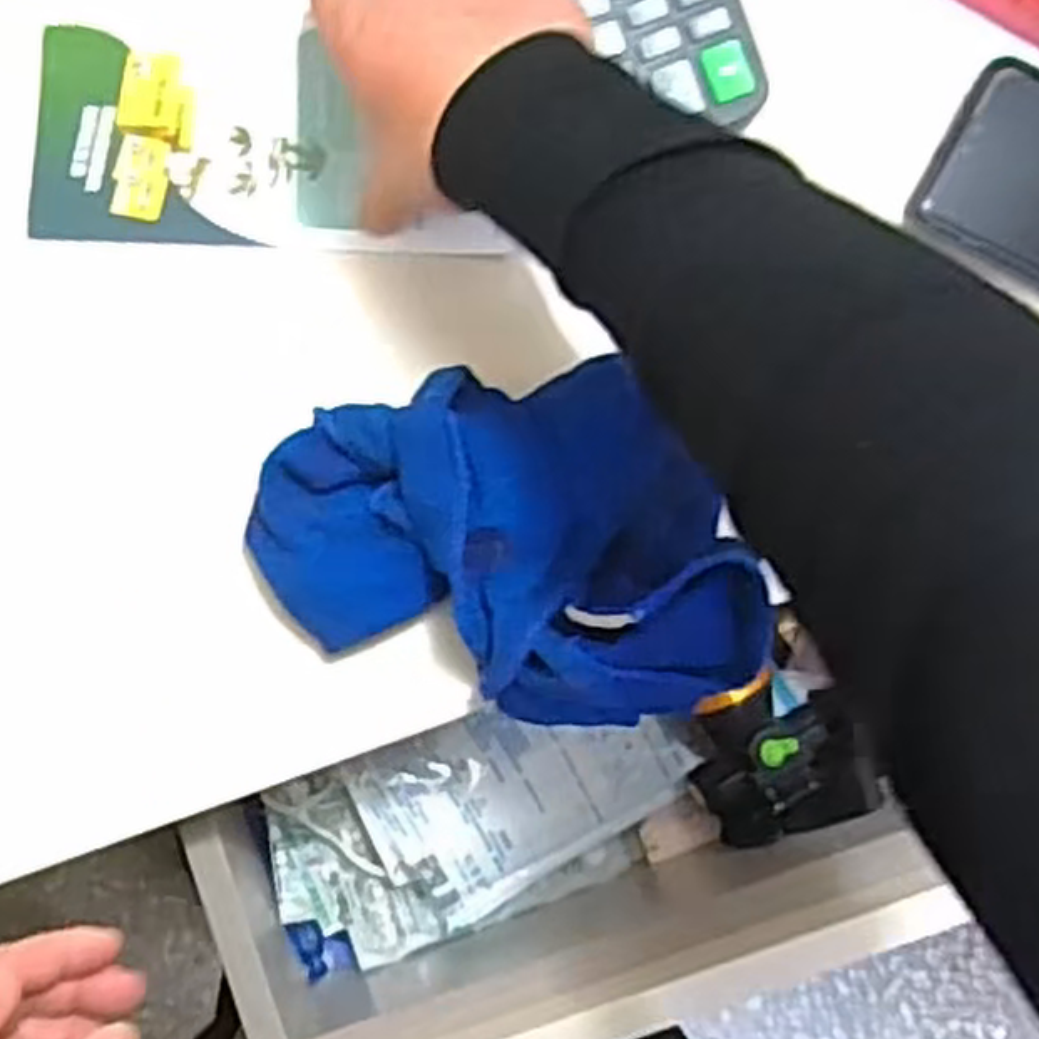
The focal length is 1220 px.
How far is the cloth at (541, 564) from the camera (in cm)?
46.3
